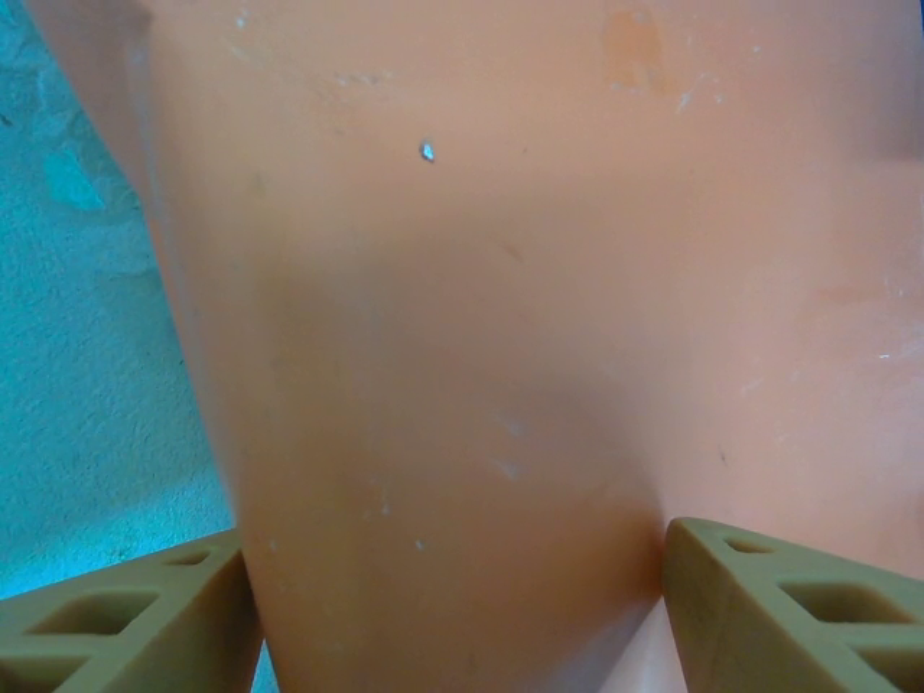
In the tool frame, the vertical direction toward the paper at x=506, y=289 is up.
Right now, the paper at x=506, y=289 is 43 mm from the gripper tips.
